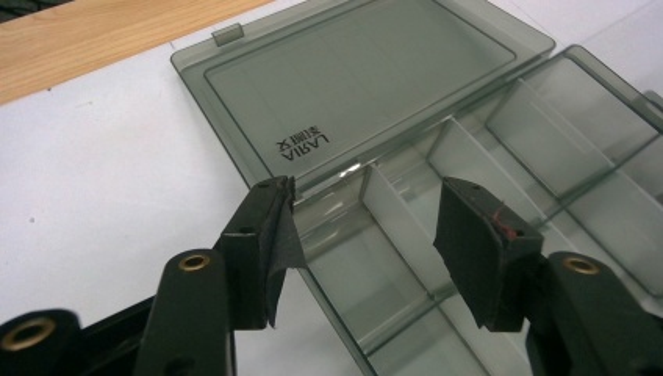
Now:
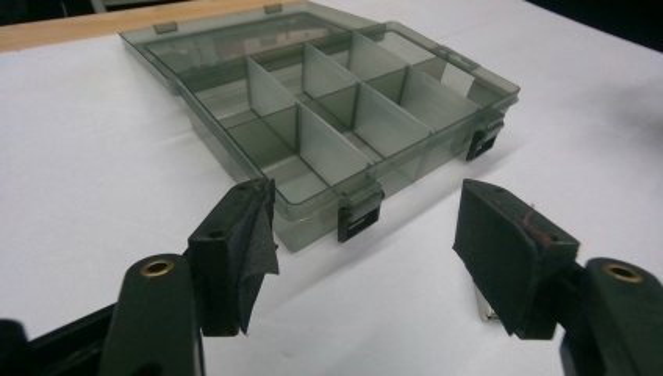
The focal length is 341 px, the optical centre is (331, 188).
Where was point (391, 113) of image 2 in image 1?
hidden
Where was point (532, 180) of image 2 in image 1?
out of view
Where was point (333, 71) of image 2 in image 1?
[495, 177]
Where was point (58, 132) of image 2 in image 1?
[125, 255]
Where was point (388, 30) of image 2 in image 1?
[565, 57]
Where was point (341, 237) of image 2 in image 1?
out of view
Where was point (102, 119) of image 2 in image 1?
[173, 228]
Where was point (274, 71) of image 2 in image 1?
[399, 159]
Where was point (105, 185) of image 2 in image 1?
hidden
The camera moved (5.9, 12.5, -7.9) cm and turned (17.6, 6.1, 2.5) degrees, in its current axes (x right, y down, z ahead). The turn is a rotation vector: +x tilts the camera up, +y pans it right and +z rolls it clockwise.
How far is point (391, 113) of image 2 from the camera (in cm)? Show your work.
In image 1: hidden, so can't triangulate
Estimated depth: about 21.3 cm
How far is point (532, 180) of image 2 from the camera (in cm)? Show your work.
In image 1: out of view, so can't triangulate
Estimated depth: about 24.0 cm
